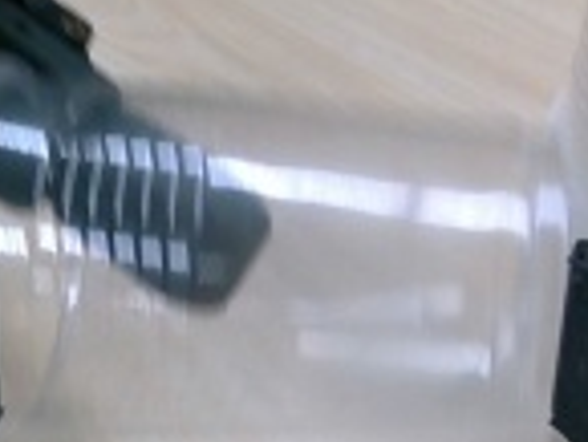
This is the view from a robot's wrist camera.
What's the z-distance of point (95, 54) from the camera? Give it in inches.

18 inches.

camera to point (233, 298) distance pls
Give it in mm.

153 millimetres.

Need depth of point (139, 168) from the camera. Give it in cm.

15 centimetres.

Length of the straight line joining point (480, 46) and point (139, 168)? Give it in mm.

277 millimetres.

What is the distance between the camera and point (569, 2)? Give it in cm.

41 centimetres.

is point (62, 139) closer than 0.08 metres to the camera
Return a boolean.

False

